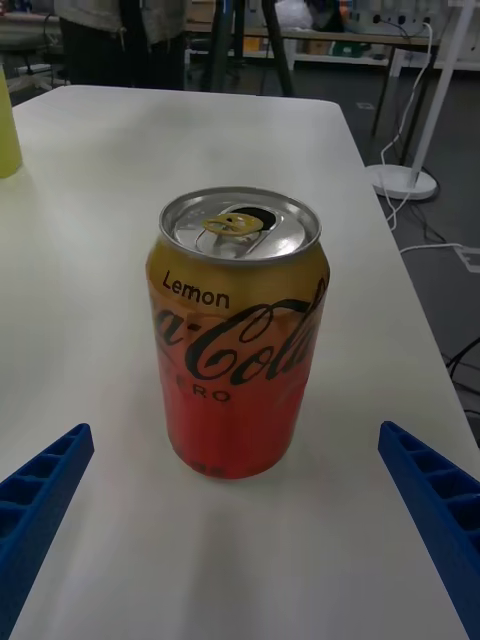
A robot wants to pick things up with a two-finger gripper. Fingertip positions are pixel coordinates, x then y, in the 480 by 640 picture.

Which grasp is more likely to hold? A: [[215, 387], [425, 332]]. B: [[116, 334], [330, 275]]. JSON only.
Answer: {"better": "B", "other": "slips"}

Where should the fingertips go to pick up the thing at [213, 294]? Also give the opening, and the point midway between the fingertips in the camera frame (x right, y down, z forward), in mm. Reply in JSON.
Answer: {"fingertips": [[123, 294], [345, 301]], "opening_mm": 84, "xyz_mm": [-1, -9, 148]}

